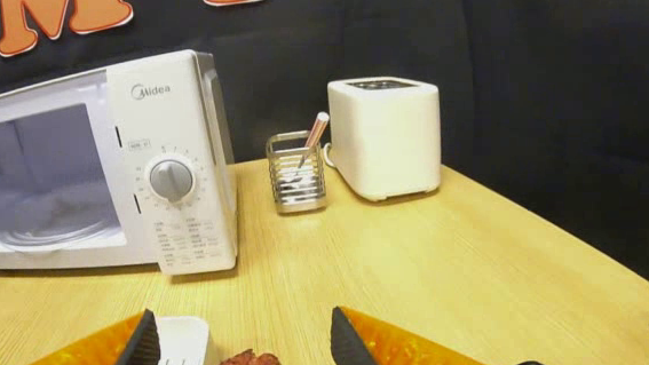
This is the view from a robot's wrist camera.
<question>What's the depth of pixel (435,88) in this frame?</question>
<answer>It's 0.459 m away.</answer>
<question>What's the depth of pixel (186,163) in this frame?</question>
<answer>It's 0.304 m away.</answer>
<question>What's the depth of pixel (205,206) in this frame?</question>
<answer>It's 0.327 m away.</answer>
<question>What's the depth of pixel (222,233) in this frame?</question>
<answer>It's 0.344 m away.</answer>
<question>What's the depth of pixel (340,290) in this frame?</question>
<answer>It's 0.341 m away.</answer>
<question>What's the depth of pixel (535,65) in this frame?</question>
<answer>It's 0.656 m away.</answer>
